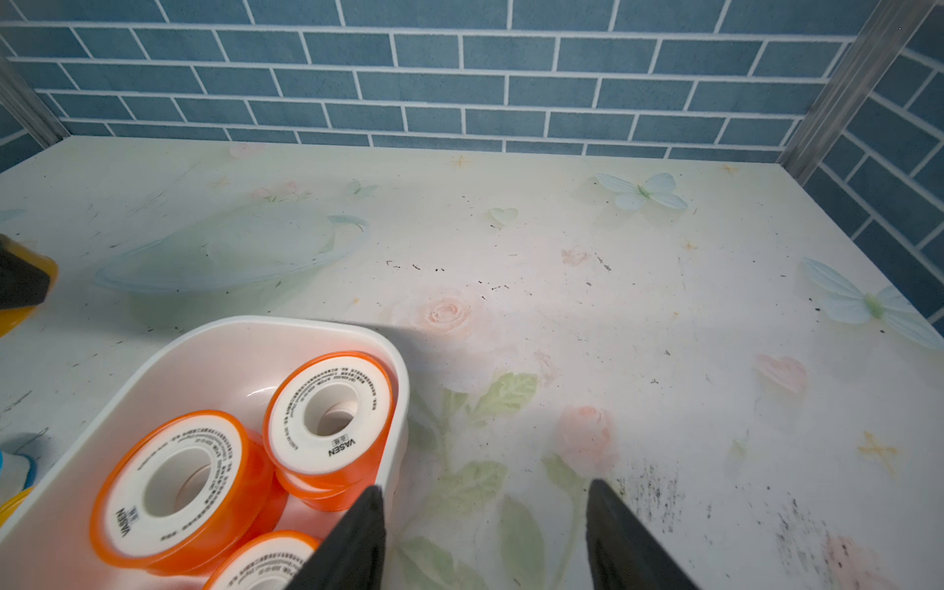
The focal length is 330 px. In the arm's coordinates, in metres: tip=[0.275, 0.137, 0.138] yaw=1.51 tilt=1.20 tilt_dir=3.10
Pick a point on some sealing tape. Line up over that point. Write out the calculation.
Sealing tape: at (329, 412)
Spot straight below the gripper: (486, 563)
Error right in the picture ~ -0.098 m
Error up in the picture ~ 0.067 m
Picture right, in the arm's axes = (cos(yaw), sin(yaw)) = (cos(1.51), sin(1.51)) = (0.061, 0.998)
Picture up, in the arm's axes = (-sin(yaw), cos(yaw)) = (-0.998, 0.061)
Move = error right * picture right + error up * picture up = -0.098 * (0.061, 0.998) + 0.067 * (-0.998, 0.061) = (-0.073, -0.094) m
Goal = tip + move = (0.275, 0.137) + (-0.073, -0.094) = (0.202, 0.043) m
Distance to move = sqrt((-0.073)**2 + (-0.094)**2) = 0.119 m
Lined up before moving (within 0.02 m)? 0.119 >= 0.02, so no
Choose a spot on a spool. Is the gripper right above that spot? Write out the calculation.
Spool: at (175, 474)
Spot straight below the gripper: (486, 563)
Error right in the picture ~ -0.169 m
Error up in the picture ~ 0.030 m
Picture right, in the arm's axes = (cos(yaw), sin(yaw)) = (cos(1.51), sin(1.51)) = (0.061, 0.998)
Picture up, in the arm's axes = (-sin(yaw), cos(yaw)) = (-0.998, 0.061)
Move = error right * picture right + error up * picture up = -0.169 * (0.061, 0.998) + 0.030 * (-0.998, 0.061) = (-0.040, -0.167) m
Goal = tip + move = (0.275, 0.137) + (-0.040, -0.167) = (0.235, -0.030) m
Distance to move = sqrt((-0.040)**2 + (-0.167)**2) = 0.172 m
Lined up (within 0.02 m)? 0.172 >= 0.02, so no
